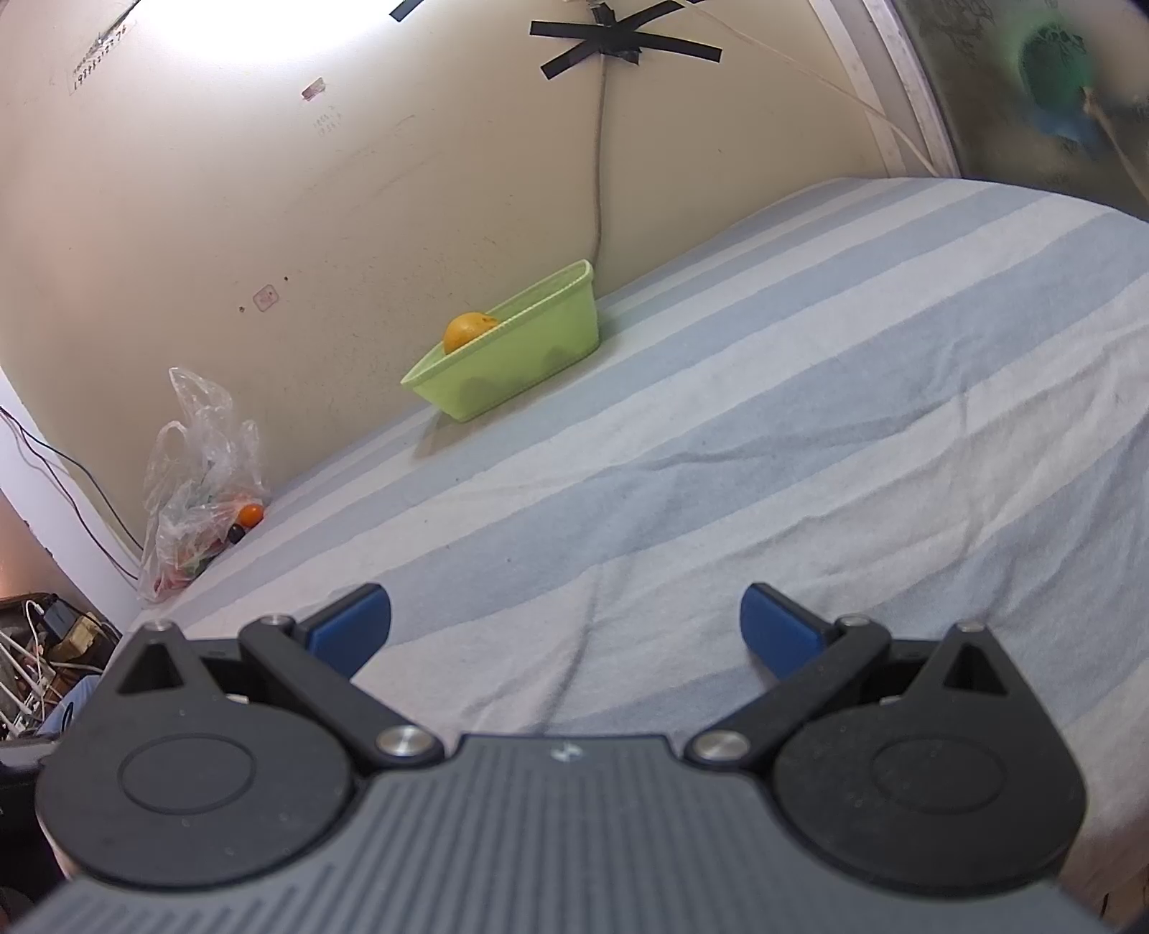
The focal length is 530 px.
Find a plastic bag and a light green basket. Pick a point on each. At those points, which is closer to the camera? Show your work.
Plastic bag: pixel (201, 475), depth ~ 57.7 cm
Light green basket: pixel (548, 325), depth ~ 37.8 cm
Depths: 37.8 < 57.7
Closer to the camera: light green basket
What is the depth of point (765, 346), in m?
0.264
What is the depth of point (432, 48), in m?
0.439
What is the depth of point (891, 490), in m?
0.151
